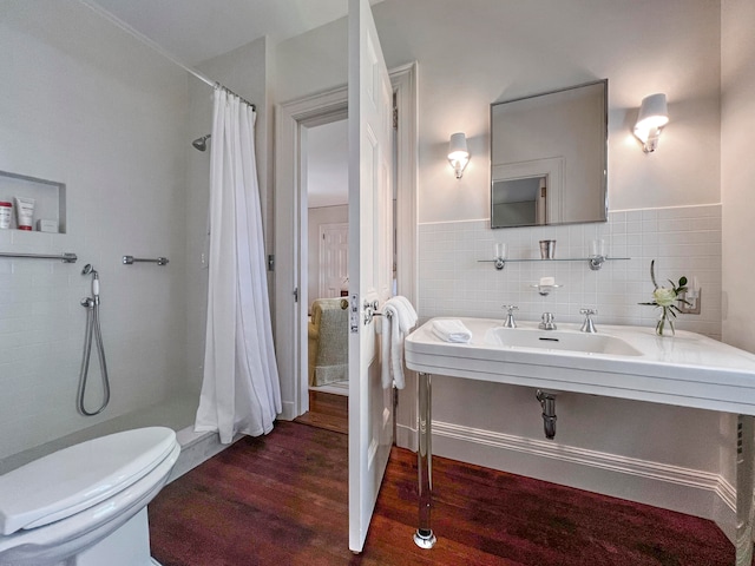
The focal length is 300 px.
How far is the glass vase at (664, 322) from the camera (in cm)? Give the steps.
Edges: (664, 306), (662, 335)
Actual span ≈ 11.8 cm
Span in pixels = √((664 - 662)² + (335 - 306)²) = 29 px
Depth = focal length · actual span / span in pixels = 300 · 11.8 / 29 = 122.1 cm
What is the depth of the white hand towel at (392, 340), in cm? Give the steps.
Edges: (389, 301), (389, 389)
Actual span ≈ 37.5 cm
Span in pixels = 389 - 301 = 88 px
Depth = focal length · actual span / span in pixels = 300 · 37.5 / 88 = 127.8 cm
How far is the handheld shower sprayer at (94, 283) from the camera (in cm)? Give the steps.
Edges: (85, 264), (99, 302)
Actual span ≈ 24.8 cm
Span in pixels = √((99 - 85)² + (302 - 264)²) = 40 px
Depth = focal length · actual span / span in pixels = 300 · 24.8 / 40 = 186.0 cm
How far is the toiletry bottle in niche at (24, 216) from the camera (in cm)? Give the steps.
Edges: (25, 197), (22, 230)
Actual span ≈ 17.0 cm
Span in pixels = √((25 - 22)² + (230 - 197)²) = 33 px
Depth = focal length · actual span / span in pixels = 300 · 17.0 / 33 = 154.5 cm
